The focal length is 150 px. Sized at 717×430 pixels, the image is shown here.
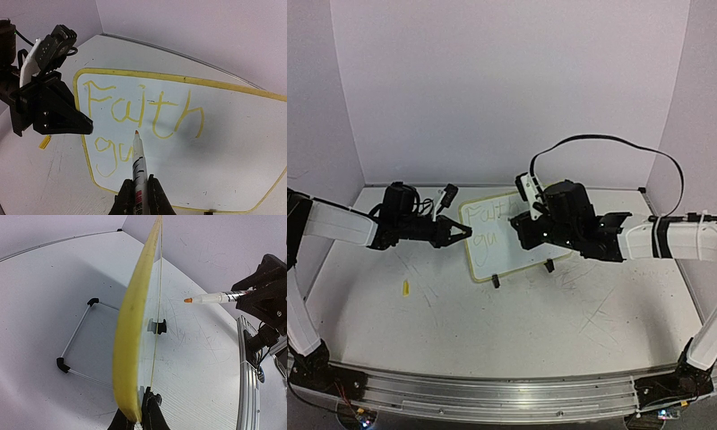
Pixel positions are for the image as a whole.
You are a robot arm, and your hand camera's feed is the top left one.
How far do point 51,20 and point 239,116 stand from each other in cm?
67.5

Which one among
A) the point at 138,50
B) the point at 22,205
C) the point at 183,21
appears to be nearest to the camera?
the point at 22,205

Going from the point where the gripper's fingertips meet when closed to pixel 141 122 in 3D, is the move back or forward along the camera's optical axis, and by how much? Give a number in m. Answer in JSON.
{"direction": "forward", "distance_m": 0.082}

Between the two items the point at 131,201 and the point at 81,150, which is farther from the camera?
the point at 81,150

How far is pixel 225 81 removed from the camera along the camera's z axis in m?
0.422

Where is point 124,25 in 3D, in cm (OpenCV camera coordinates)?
(-7.2, -36.6, 61.9)

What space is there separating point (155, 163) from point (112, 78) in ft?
0.404

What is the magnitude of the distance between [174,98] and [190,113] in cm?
2.3

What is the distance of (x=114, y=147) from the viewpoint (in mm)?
205

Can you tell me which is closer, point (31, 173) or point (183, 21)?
point (31, 173)

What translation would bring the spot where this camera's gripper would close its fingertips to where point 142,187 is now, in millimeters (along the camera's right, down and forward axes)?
(-1, -3, -9)

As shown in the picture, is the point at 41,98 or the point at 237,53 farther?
the point at 237,53

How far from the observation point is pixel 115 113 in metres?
0.180

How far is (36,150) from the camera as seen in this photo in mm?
332

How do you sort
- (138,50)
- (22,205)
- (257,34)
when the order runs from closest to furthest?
(22,205)
(257,34)
(138,50)

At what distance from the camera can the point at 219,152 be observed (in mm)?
164

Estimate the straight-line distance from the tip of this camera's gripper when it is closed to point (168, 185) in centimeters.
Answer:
13.7

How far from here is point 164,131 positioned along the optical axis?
17.3cm

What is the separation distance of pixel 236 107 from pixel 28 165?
448 millimetres

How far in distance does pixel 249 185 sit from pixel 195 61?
418 mm

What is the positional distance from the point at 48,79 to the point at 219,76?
0.457 m

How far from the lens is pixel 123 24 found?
0.617m

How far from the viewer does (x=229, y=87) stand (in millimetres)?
131

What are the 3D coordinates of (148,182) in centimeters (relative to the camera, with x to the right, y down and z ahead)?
(0.5, 4.6, 8.8)

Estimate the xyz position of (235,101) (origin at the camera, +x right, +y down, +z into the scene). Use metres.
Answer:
(0.096, -0.007, 0.135)

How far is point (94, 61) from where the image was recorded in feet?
1.754

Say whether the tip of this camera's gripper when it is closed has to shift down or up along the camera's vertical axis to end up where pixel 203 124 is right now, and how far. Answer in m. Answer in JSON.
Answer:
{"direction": "up", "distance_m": 0.033}
